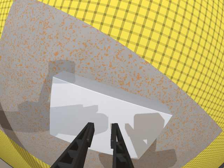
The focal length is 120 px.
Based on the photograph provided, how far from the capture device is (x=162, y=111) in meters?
0.139

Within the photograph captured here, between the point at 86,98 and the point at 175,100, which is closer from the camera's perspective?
the point at 86,98

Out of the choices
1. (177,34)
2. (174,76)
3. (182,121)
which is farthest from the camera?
(182,121)

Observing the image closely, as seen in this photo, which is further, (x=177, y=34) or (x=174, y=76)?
(x=174, y=76)

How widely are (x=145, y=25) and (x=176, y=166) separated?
14.27 inches

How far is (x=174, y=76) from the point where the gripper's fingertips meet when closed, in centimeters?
12.7

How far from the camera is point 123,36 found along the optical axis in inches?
5.44

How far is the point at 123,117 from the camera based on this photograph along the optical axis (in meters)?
0.140

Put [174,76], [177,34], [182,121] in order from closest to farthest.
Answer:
[177,34], [174,76], [182,121]

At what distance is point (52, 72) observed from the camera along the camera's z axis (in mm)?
158

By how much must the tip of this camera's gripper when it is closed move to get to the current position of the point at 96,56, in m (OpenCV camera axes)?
(-0.014, -0.068, 0.064)

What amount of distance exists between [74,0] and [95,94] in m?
0.129

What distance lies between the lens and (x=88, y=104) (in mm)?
136

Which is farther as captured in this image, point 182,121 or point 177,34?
point 182,121

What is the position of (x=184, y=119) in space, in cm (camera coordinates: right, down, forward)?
(13.4, 6.6, 17.7)

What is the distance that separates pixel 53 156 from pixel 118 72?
0.280 meters

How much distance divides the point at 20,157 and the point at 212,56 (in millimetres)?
641

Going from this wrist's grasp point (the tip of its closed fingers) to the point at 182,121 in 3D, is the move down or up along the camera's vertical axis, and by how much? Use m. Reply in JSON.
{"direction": "down", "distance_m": 0.037}

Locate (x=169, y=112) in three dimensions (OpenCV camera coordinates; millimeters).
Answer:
(80, 39, 143)

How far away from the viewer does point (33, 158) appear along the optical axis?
267 millimetres

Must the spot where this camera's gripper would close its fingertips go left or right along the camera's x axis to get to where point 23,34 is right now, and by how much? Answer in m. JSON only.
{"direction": "left", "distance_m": 0.140}

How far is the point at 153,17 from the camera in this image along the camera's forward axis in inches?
4.98

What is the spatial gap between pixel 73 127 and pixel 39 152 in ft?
0.731

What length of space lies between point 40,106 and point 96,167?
206 mm

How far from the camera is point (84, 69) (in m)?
0.155

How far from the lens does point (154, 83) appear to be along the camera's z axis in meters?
0.156

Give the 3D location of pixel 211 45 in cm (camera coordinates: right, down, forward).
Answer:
(16.1, -6.2, 12.9)
